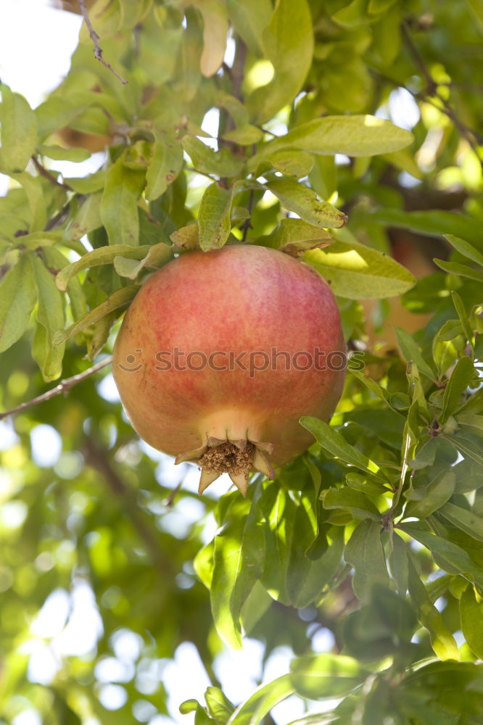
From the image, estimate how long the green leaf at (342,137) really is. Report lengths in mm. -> approximately 60 millimeters
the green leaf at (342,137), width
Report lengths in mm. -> approximately 15 millimeters
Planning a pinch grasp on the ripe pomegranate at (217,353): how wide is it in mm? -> approximately 84 millimeters
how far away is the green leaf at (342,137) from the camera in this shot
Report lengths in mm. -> approximately 500 millimeters
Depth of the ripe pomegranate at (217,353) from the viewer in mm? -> approximately 436 millimeters
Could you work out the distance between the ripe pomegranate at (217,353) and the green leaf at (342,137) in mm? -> approximately 119 millimeters
